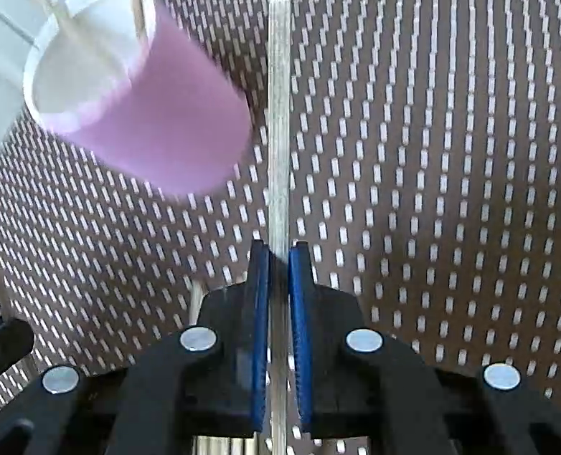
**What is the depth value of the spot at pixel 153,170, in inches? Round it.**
About 9 inches.

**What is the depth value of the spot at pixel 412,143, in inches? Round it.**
About 9 inches.

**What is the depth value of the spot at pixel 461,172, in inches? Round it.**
About 8 inches.

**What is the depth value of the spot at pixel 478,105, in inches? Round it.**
About 9 inches.

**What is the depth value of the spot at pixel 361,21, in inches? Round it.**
About 10 inches.

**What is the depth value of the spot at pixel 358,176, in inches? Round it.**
About 9 inches.

